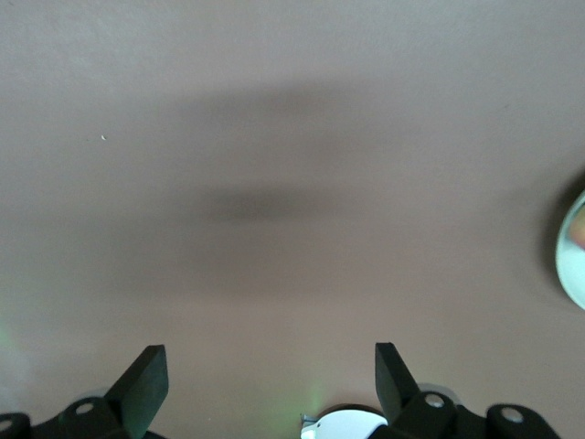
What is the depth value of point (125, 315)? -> About 54.4 centimetres.
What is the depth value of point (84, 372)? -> About 63.0 centimetres.
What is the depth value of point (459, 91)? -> About 33.0 centimetres.
